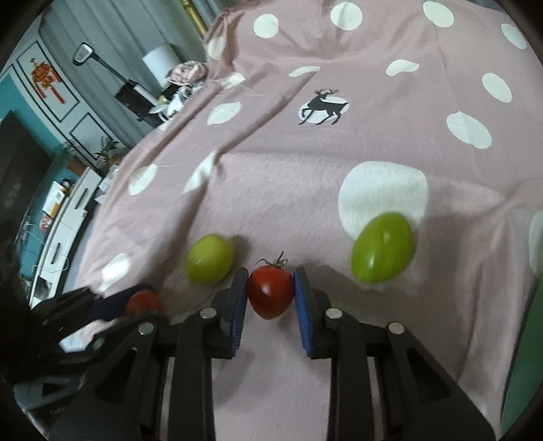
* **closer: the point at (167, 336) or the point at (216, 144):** the point at (167, 336)
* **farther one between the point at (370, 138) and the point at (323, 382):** the point at (370, 138)
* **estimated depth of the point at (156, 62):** 27.3 in
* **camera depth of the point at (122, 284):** 7.9 in
